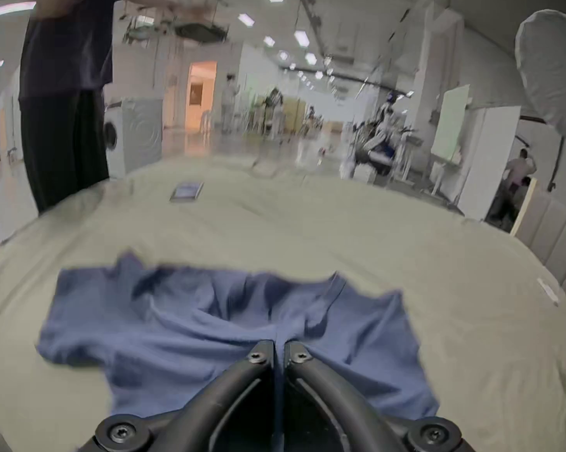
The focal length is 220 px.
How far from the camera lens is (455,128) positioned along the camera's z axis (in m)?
2.846

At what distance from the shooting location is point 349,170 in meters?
3.616

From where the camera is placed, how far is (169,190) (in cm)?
58.2

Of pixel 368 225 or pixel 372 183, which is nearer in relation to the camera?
pixel 368 225

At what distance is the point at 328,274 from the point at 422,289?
189 mm

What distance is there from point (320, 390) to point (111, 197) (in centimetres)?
69.5

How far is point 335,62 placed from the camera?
5476 mm

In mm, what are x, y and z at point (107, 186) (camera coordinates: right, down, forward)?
(-582, -147, 582)

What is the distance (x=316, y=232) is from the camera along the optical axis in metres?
0.472

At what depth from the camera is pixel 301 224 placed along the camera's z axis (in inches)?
19.56

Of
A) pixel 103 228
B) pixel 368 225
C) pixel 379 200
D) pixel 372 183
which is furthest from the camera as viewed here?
pixel 372 183

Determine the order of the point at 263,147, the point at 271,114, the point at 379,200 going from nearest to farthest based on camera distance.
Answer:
the point at 379,200 < the point at 263,147 < the point at 271,114

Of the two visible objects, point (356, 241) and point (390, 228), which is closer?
point (356, 241)

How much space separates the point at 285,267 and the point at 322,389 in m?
0.294

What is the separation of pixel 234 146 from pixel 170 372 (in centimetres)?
458.2

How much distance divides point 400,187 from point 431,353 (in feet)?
11.873

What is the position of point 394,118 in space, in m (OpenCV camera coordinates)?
(1.947, -1.915, 3.300)

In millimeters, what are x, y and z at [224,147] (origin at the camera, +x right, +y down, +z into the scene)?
(-1109, -1520, 4016)

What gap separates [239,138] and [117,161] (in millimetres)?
3622

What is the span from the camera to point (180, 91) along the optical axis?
598.7 centimetres

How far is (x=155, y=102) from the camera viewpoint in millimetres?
1916

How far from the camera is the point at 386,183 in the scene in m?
3.250
